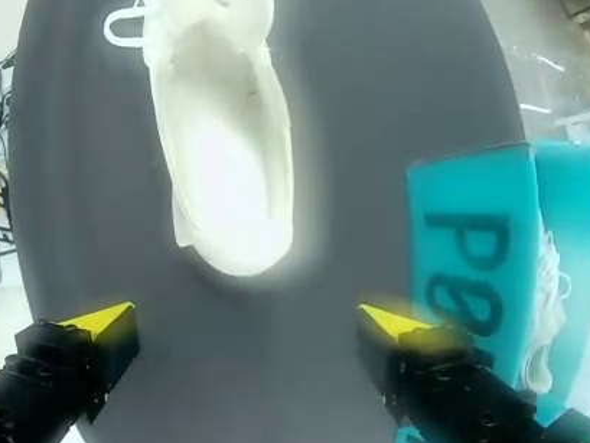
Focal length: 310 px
### Estimate the distance from the camera to the point at (58, 416). Answer in meters. Use a full sentence.
The point at (58, 416) appears at a camera distance of 0.042m.

### Camera distance of the point at (257, 388) in meters? Use a full sentence.
In this image, the depth of the point at (257, 388) is roughly 0.274m.

### Tell me the distance between the point at (221, 417) and the point at (163, 419). Answer in meters. Use a full sentence.
The real-world distance between the point at (221, 417) and the point at (163, 419) is approximately 0.061m.

### Range to the point at (257, 276) in meters? Use a full sentence.
The distance from the camera to the point at (257, 276) comes out to 0.268m.

### What's the depth of the point at (10, 69) in this frame in meters? Use a full sentence.
The camera is separated from the point at (10, 69) by 0.614m.

### Distance, the point at (257, 276) to the point at (10, 69) in meters? Use a full sentence.
The segment joining the point at (257, 276) and the point at (10, 69) has a length of 1.168m.

### Where along the depth axis is the point at (163, 419), counting from the camera in meters? Use a full sentence.
The distance from the camera to the point at (163, 419) is 0.246m.

### Estimate the camera's range to the point at (221, 417). Answer in meters. Use a full sentence.
From the lens, the point at (221, 417) is about 0.264m away.

